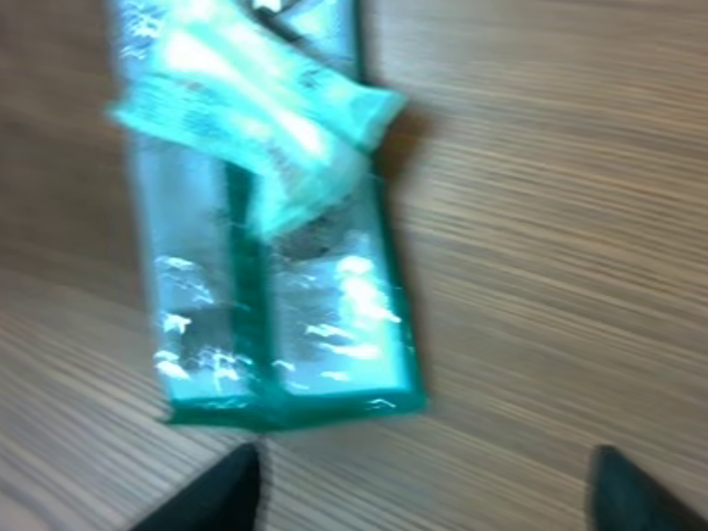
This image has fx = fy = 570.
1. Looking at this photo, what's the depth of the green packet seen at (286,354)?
Roughly 26.6 centimetres.
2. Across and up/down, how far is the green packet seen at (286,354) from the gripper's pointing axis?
Left by 6.7 centimetres / down by 7.8 centimetres.
